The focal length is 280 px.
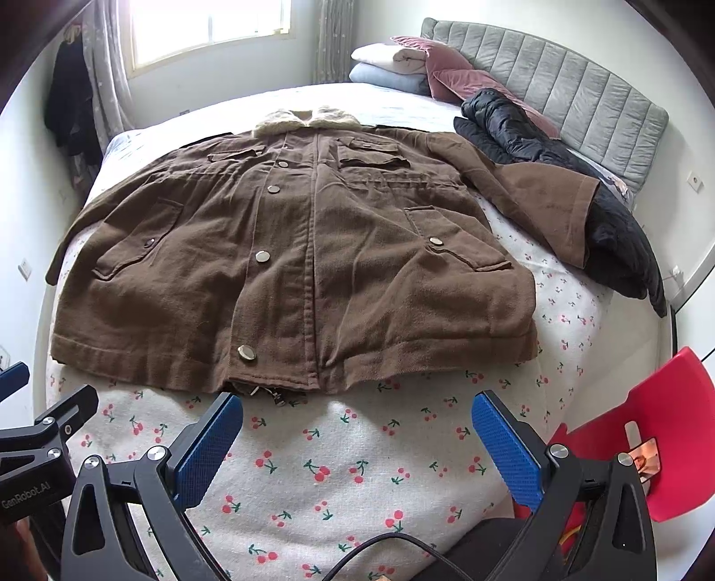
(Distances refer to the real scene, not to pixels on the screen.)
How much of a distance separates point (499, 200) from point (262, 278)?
407mm

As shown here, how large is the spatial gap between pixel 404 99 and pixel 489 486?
56.14 inches

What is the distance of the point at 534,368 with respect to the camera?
24.0cm

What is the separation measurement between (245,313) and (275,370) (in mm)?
57

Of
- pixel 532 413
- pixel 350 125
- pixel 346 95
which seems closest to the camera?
pixel 532 413

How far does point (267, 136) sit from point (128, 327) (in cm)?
49.8

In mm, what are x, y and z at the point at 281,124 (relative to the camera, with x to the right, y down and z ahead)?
(-172, -413, 486)

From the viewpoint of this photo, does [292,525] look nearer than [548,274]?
Yes

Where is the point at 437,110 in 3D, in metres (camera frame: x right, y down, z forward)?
(0.336, -0.871, 0.918)

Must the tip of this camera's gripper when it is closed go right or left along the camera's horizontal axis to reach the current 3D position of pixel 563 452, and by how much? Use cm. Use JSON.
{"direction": "right", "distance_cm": 6.2}

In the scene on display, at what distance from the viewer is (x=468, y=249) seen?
26.4 centimetres

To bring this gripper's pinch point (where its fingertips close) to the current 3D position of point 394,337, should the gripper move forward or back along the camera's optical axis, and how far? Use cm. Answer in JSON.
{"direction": "forward", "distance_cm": 6.6}

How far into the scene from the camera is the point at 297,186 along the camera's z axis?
1.025 ft

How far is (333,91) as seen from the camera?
3.455 ft

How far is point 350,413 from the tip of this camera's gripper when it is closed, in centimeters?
8.1

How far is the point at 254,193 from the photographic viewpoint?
0.301 meters

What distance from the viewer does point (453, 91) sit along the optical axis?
105.4 cm

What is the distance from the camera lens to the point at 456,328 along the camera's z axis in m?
0.197

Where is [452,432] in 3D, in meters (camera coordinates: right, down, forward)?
(0.074, 0.096, 0.196)

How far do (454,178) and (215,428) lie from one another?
0.459 m

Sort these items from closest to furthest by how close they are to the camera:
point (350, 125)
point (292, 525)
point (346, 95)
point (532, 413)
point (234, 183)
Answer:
1. point (292, 525)
2. point (532, 413)
3. point (234, 183)
4. point (350, 125)
5. point (346, 95)

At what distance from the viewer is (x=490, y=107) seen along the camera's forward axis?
1.606 feet

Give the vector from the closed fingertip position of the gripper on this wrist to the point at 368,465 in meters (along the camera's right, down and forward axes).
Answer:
(0.005, 0.074, 0.047)

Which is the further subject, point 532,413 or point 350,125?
point 350,125

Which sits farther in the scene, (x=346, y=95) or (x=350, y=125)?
(x=346, y=95)

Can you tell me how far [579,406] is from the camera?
0.731ft

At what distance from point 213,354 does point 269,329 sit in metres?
0.052
